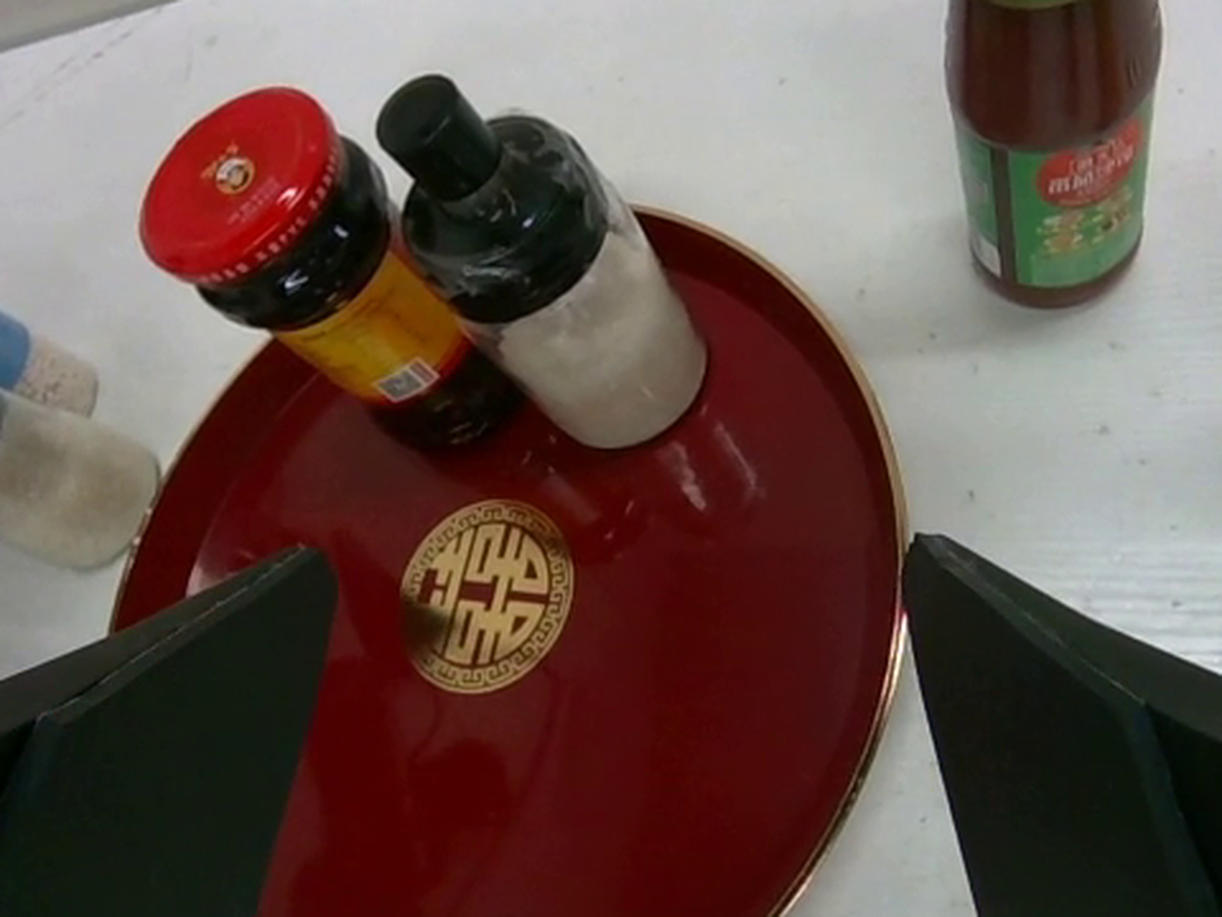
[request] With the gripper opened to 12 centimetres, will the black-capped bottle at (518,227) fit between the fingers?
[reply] Yes
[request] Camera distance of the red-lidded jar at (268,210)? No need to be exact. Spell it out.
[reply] Twenty-seven centimetres
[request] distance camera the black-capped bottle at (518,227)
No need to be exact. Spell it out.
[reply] Twenty-seven centimetres
